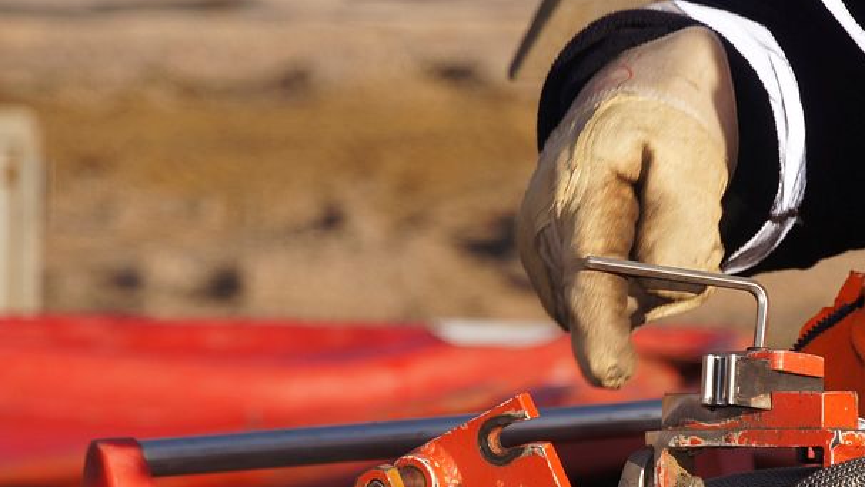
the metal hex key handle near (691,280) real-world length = 10 centimetres
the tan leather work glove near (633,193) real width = 10 centimetres
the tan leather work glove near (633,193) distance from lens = 148 centimetres
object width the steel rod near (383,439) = 2 centimetres
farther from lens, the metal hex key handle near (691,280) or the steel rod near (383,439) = the steel rod
